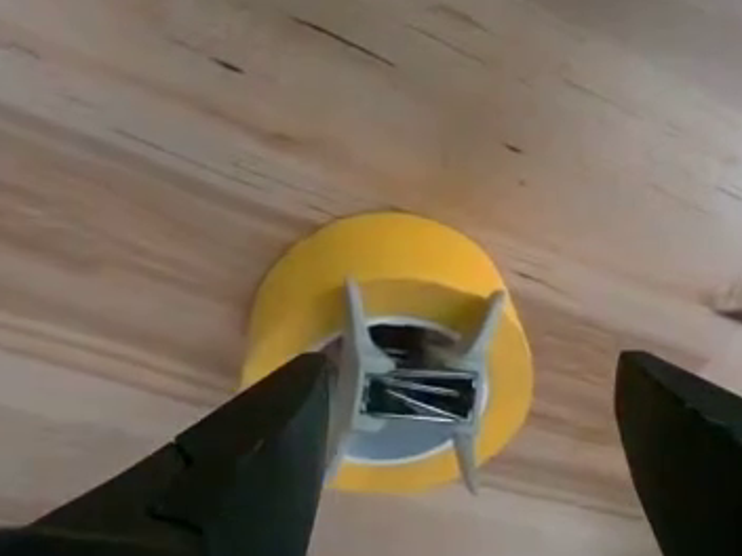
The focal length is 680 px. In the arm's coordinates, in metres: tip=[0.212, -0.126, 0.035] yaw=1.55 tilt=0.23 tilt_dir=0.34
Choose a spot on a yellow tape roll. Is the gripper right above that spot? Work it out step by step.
Yellow tape roll: at (393, 346)
Where the gripper would land: (462, 271)
Error right in the image ≈ -0.014 m
Error up in the image ≈ -0.012 m
Image right, in the arm's axes = (cos(yaw), sin(yaw)) = (cos(1.55), sin(1.55)) = (0.021, 1.000)
Image up, in the arm's axes = (-sin(yaw), cos(yaw)) = (-1.000, 0.021)
Move = error right · image right + error up · image up = -0.014 · (0.021, 1.000) + (-0.012) · (-1.000, 0.021) = (0.012, -0.014) m
Target = tip + move = (0.212, -0.126) + (0.012, -0.014) = (0.224, -0.140) m
Length of the move = √(0.012² + (-0.014)²) = 0.018 m
Lined up (within 0.02 m)? 0.018 < 0.02, so yes
